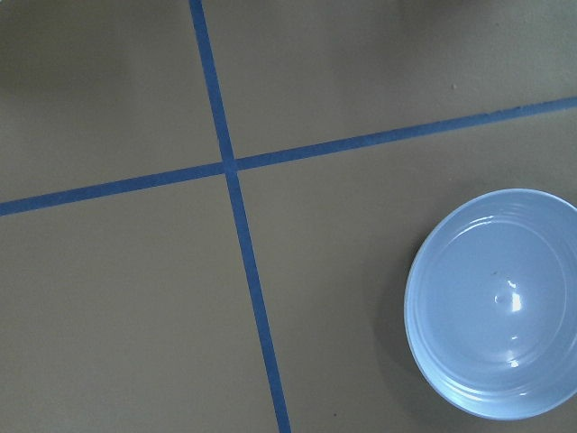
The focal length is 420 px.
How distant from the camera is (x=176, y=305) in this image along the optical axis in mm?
350

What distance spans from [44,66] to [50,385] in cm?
25.7

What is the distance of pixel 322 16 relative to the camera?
361 millimetres

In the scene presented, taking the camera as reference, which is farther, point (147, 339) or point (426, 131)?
point (426, 131)

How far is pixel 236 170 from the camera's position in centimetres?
35.4

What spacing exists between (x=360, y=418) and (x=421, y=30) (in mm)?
350

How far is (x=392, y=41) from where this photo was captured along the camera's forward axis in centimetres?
36.9

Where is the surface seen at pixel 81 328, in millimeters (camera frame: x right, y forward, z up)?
(-169, 341, -90)

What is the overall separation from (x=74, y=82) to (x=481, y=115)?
352 mm

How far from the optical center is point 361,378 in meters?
0.372

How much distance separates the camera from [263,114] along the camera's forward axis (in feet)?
1.168

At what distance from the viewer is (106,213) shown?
34.2cm

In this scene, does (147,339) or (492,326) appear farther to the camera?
(492,326)

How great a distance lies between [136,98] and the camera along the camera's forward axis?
34.2 centimetres

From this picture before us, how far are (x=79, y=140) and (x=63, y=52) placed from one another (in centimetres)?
7.1

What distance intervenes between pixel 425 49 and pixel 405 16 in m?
0.034

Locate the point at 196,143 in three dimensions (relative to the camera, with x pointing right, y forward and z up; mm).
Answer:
(-76, 350, 62)

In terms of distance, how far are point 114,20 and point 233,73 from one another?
103 millimetres

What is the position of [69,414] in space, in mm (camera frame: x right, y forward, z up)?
(-179, 341, -160)

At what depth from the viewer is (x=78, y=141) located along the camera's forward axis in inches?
13.28

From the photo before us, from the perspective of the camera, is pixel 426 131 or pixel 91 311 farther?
pixel 426 131
